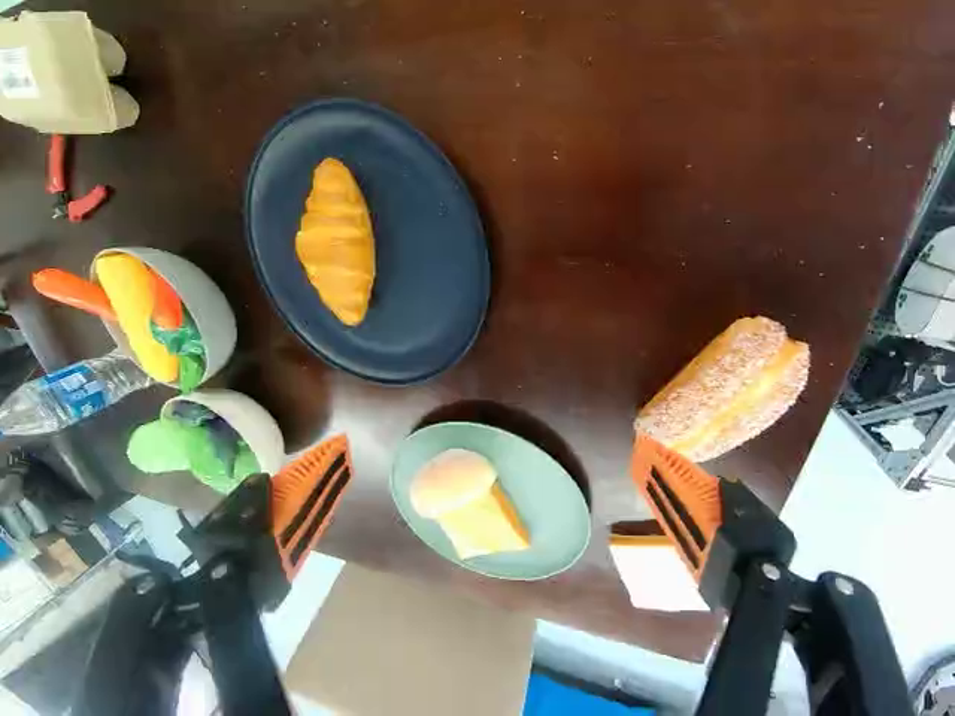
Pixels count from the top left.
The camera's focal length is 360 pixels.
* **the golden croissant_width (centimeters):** 6.6
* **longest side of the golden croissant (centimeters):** 13.1
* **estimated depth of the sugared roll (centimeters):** 24.8
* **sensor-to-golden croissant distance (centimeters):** 30.0
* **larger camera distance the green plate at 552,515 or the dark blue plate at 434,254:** green plate
